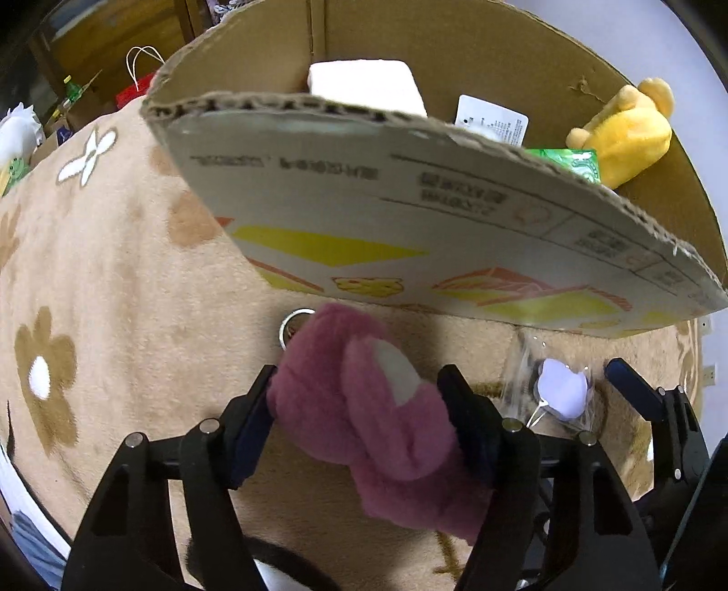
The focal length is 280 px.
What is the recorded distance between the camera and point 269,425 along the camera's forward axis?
8.9cm

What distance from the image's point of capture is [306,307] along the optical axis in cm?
13.1

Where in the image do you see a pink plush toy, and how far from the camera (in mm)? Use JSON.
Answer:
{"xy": [364, 400], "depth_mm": 69}

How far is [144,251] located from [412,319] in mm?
159

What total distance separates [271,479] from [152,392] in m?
0.076

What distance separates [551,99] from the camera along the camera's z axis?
116mm

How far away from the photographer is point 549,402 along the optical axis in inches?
4.52

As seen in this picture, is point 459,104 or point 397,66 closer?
point 397,66

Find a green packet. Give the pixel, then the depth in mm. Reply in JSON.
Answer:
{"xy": [568, 162], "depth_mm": 84}

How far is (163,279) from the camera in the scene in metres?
0.128

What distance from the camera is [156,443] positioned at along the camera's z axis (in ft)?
0.202

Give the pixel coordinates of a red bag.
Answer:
(132, 91)

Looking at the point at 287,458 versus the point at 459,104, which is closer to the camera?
the point at 287,458

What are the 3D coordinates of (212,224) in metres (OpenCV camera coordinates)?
(-0.083, -0.040, 0.138)

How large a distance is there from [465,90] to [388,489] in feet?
0.686

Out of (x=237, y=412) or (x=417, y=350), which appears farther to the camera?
(x=417, y=350)

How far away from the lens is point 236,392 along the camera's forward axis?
0.388 feet

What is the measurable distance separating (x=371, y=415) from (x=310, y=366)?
0.023 m

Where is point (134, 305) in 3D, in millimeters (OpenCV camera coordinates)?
(-128, 5, 122)

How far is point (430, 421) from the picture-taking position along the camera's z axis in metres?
0.070

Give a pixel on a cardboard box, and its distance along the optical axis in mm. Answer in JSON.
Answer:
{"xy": [409, 218], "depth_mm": 54}

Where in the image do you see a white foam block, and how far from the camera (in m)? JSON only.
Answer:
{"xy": [364, 86], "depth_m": 0.099}

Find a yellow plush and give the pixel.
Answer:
(624, 132)
